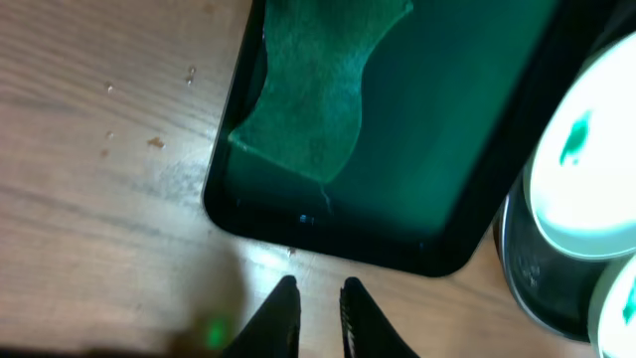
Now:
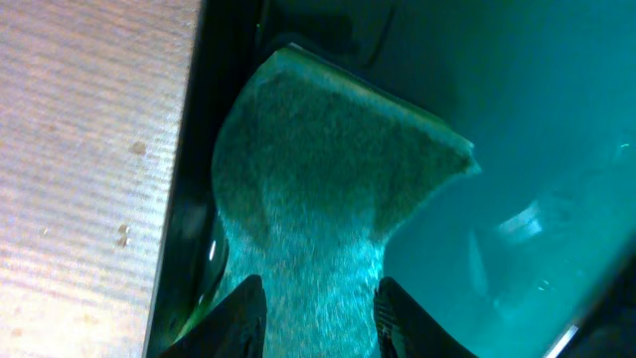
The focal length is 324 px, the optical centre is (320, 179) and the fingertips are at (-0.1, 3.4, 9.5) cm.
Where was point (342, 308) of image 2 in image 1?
[337, 107]
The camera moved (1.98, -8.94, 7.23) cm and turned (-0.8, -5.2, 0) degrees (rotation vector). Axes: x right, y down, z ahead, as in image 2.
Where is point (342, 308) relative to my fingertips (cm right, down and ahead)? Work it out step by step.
Match in image 1: (337, 107)
Lens distortion: small
Without the rotation = (337, 107) rotated by (0.8, 5.2, 0) degrees = (367, 102)
Parallax in y = 102 - 308 = -206 px
Pixels from centre = 102 - 179 = -77 px
Depth = (focal length * move down - pixels from centre * move ahead) / parallax = (324 * (-8.94) - (-77) * 7.23) / (-206) = (-2896.56 - (-556.71)) / (-206) = -2339.85 / (-206) = 11.4 cm
Right of the camera = (x - centre x) * depth / focal length = (342 - 320) * 11.4 / 324 = 0.8 cm
Down from the camera = (y - centre y) * depth / focal length = (308 - 179) * 11.4 / 324 = 4.5 cm
From the fingertips = (right, down, depth) - fingertips = (0.8, 4.5, 11.4) - (-0.1, 3.4, 9.5) = (0.9, 1.1, 1.9) cm
If I closed now, would that point be between the fingertips? no
